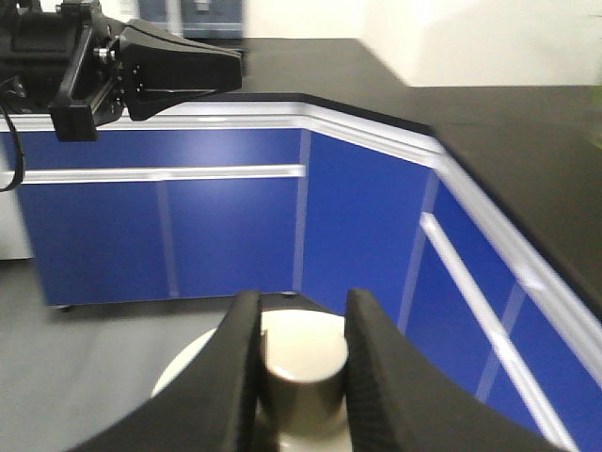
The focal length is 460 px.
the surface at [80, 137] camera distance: 25.3 cm
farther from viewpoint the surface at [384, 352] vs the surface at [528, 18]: The surface at [528, 18]
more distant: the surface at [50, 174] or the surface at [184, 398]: The surface at [50, 174]
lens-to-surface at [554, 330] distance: 62.9 cm
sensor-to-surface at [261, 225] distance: 139.0 cm
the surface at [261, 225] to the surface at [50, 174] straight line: 58.3 cm
